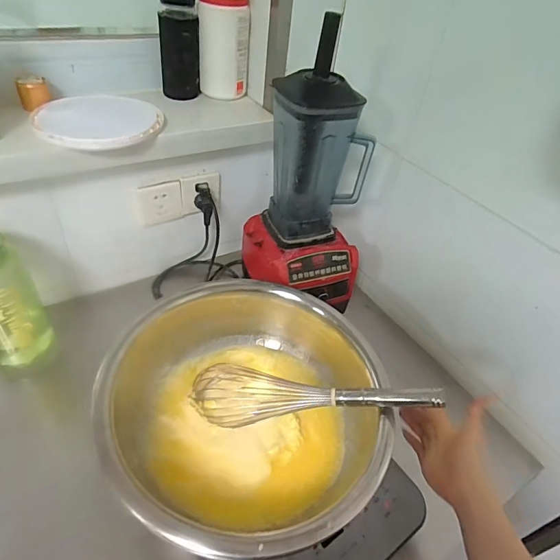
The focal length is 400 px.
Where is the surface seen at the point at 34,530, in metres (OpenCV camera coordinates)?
(-0.335, 0.342, 0.549)

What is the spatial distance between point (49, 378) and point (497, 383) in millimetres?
875

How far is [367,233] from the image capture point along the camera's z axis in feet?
3.03

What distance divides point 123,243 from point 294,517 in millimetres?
615

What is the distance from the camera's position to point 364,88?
775mm

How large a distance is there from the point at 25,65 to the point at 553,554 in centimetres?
136.4

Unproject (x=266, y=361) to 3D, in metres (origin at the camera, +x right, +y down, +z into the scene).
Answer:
(-0.023, 0.142, 0.702)

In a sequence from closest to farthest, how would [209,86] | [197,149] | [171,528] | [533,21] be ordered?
1. [171,528]
2. [533,21]
3. [197,149]
4. [209,86]

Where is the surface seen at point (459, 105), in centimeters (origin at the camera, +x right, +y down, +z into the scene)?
(28.6, -27.8, 64.0)

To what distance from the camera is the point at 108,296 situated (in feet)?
2.97

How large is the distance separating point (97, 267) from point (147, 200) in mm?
190

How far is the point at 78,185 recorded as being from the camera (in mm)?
760

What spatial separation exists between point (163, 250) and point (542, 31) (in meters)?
0.75

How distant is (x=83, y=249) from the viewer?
82.1cm

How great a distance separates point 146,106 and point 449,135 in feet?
1.80

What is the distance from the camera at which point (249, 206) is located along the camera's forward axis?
3.178ft

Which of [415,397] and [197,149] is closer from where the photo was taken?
[415,397]

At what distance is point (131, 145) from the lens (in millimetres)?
686

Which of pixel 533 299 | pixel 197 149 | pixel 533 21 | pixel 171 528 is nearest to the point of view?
pixel 171 528

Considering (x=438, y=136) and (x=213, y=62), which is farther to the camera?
(x=213, y=62)

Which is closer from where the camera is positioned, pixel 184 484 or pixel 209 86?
pixel 184 484

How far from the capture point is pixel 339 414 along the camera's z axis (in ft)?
2.11

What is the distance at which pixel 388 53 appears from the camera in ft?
2.34
